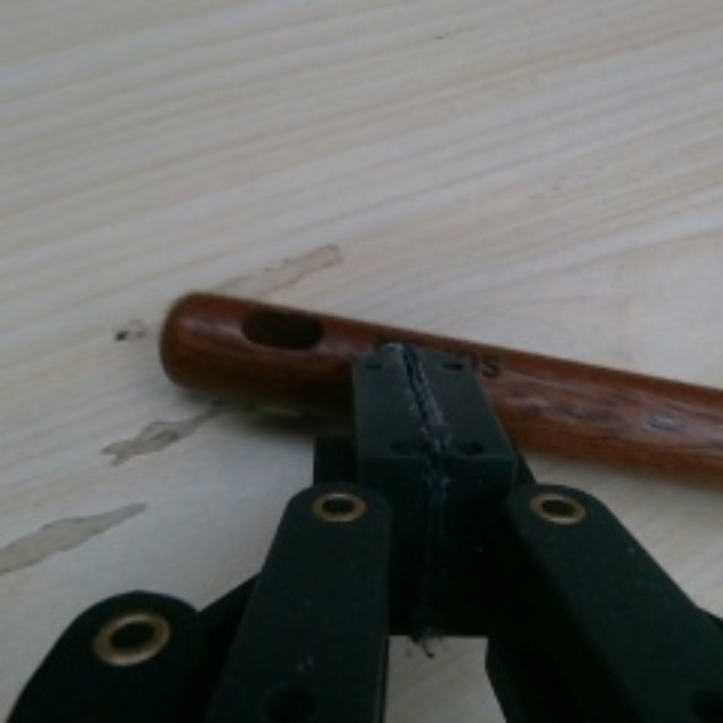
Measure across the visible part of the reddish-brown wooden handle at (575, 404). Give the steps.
Real size ~ 1.4 cm
Opposite edges: (565, 457), (583, 365)
Apparent size = sqrt((583 - 565)**2 + (457 - 365)**2) = 94 px
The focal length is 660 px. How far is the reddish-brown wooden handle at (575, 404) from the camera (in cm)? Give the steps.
Distance from the camera = focal length * real size / apparent size = 660 * 1.4 / 94 = 9.8 cm
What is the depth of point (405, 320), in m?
0.139
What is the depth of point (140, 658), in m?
0.053
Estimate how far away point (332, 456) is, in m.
0.088
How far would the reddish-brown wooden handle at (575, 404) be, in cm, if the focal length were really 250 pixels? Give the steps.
Distance from the camera = focal length * real size / apparent size = 250 * 1.4 / 94 = 3.7 cm
